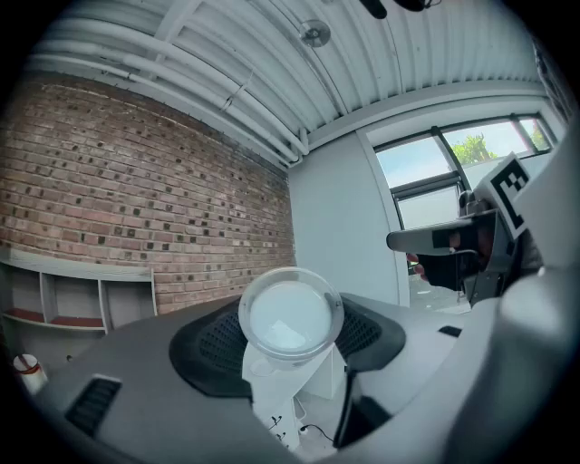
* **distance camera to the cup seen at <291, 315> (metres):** 0.07
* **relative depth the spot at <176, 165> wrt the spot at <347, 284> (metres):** -0.55
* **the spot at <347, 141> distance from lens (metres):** 1.40
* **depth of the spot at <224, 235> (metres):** 0.94
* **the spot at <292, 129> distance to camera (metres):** 1.47
